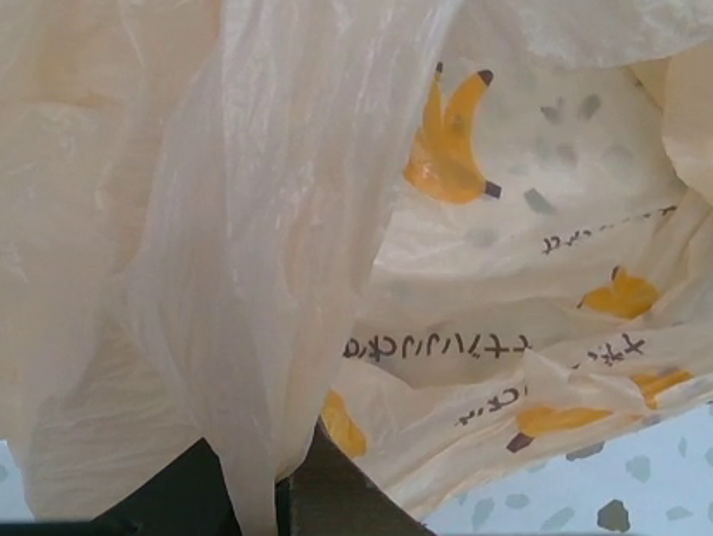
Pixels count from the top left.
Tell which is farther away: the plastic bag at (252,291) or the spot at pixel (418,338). spot at pixel (418,338)
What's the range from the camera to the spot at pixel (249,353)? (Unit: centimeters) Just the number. 10.8
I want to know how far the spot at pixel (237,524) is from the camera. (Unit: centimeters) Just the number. 7.3
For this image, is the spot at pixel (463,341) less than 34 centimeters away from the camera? yep
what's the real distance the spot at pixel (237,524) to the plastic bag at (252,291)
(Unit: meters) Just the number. 0.043
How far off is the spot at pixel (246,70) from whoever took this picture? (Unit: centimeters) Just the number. 11.6
